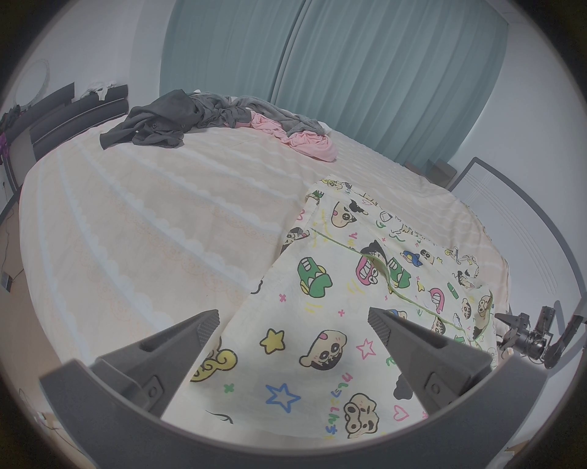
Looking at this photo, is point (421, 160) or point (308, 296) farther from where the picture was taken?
It's point (421, 160).
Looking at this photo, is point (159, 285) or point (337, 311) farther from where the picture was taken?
It's point (337, 311).
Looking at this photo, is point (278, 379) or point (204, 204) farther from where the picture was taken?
It's point (204, 204).
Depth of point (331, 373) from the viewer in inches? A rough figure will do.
It's 4 in away.
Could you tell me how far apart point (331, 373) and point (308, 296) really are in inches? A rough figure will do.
Somewhere around 3 in.
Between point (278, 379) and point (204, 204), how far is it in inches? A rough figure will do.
I get 8 in.
